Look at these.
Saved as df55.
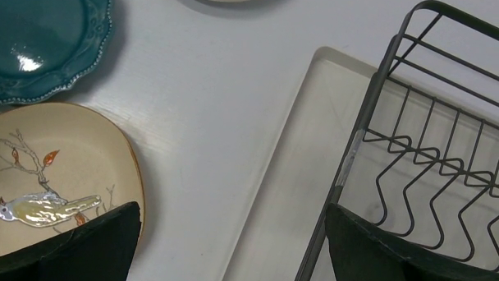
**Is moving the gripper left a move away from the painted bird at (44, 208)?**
no

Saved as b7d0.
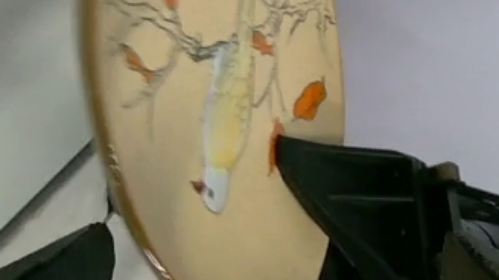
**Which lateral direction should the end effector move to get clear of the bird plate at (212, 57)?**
right

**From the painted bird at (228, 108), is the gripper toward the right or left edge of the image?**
right

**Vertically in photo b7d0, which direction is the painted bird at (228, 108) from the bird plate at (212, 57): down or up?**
down

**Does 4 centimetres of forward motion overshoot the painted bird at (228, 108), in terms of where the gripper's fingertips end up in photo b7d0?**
no

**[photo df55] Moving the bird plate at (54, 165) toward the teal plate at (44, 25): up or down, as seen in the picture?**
up

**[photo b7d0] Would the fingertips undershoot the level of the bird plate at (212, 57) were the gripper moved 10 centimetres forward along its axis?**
no

